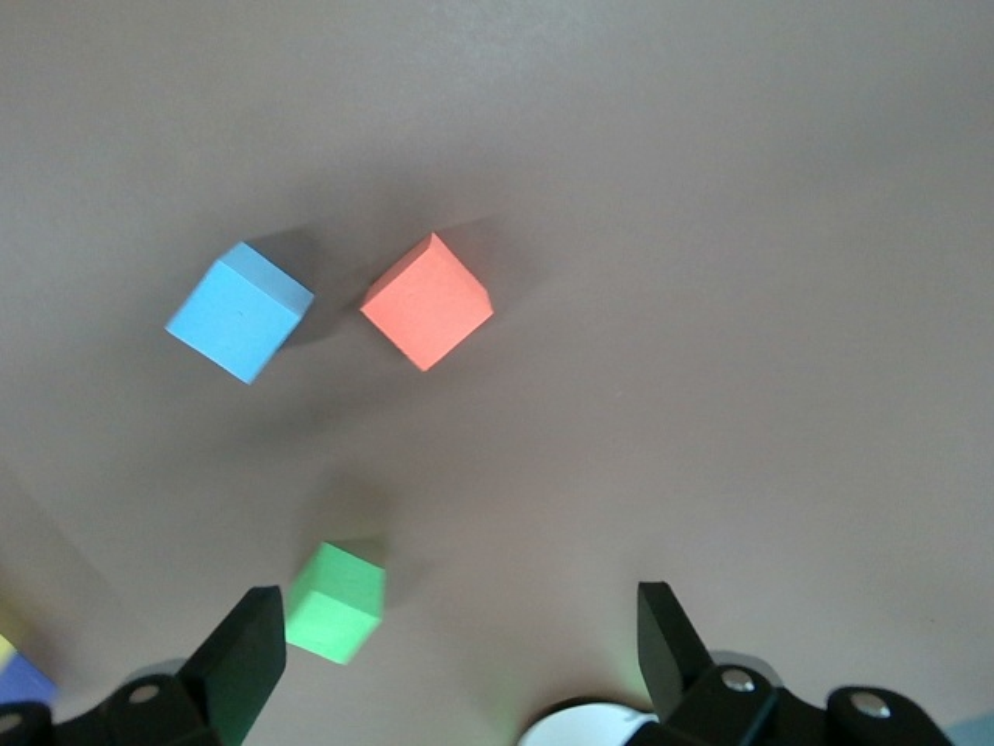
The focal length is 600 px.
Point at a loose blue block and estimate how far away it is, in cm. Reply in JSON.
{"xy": [236, 311], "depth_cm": 37.8}
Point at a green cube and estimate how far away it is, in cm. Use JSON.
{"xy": [337, 602], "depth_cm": 48.0}
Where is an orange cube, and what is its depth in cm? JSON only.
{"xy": [427, 300], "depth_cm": 38.9}
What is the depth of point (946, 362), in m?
0.520
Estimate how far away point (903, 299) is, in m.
0.491
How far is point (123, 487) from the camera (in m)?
0.483
